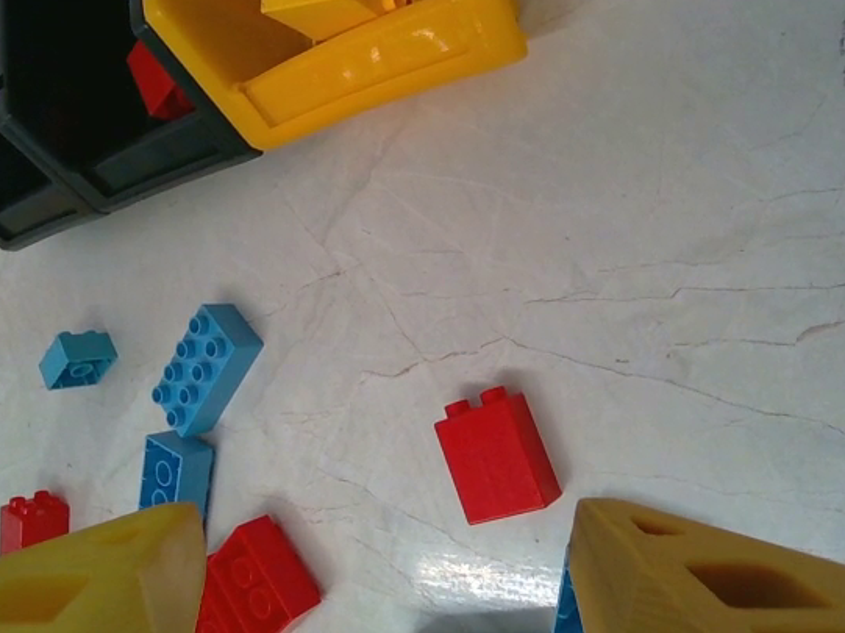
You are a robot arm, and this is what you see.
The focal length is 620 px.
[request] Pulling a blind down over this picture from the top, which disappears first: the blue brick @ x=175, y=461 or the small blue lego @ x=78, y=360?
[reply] the small blue lego
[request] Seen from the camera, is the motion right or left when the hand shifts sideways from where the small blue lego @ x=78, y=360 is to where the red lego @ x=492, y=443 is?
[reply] right
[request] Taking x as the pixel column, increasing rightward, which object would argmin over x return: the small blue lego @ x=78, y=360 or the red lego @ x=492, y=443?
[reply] the small blue lego
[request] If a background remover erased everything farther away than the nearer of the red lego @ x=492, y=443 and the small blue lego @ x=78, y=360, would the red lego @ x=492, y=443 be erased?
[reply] no
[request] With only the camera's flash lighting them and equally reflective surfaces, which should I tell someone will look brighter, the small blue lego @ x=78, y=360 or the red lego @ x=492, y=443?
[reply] the red lego
